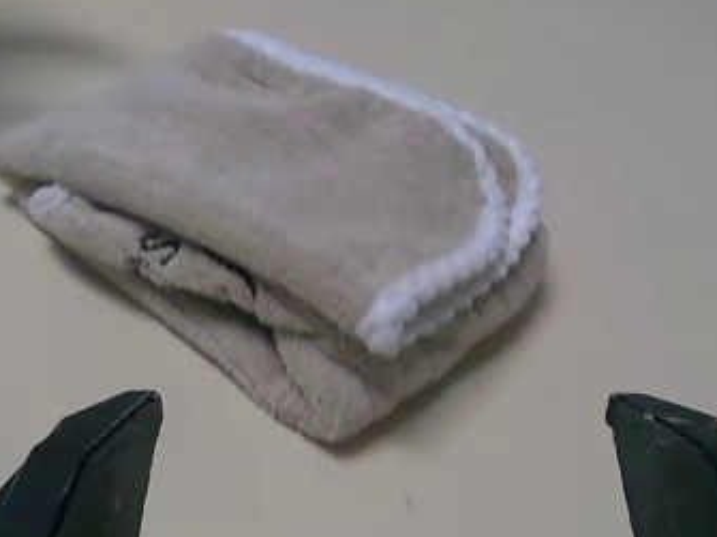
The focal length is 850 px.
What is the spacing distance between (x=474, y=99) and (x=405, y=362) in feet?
0.70

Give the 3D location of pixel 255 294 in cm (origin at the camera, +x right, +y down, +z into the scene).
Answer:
(-2.8, 0.7, 22.8)

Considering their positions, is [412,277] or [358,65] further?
[358,65]

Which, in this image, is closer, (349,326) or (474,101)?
(349,326)

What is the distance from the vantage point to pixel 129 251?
24.6 cm

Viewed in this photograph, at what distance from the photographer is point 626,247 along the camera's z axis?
322mm

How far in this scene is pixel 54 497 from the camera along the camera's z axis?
87mm

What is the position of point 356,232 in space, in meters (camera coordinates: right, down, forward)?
(-0.001, -0.010, 0.234)

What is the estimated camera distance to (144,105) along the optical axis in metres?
0.29

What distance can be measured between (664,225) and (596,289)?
6.0cm

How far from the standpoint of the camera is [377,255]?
22.5cm

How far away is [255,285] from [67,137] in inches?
3.66

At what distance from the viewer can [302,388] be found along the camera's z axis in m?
0.22

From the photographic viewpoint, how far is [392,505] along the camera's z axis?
206mm

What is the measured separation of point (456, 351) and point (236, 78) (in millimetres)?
135

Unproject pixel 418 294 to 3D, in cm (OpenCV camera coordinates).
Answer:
(1.5, 0.7, 21.8)

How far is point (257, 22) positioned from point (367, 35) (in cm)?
5.8

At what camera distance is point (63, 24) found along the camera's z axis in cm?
41.7

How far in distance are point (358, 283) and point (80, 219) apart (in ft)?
0.32

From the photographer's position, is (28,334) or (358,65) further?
(358,65)

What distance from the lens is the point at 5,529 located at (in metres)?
0.08
